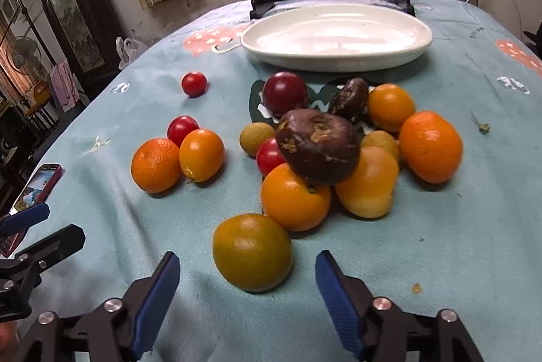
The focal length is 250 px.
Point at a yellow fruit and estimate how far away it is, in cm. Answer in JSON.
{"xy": [252, 247], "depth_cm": 10.8}
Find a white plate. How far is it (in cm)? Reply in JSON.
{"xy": [339, 38], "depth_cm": 27.8}
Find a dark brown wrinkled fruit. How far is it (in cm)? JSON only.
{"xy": [319, 145], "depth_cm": 10.1}
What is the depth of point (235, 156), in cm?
19.5
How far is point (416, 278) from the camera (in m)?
0.099
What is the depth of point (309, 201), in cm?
11.6
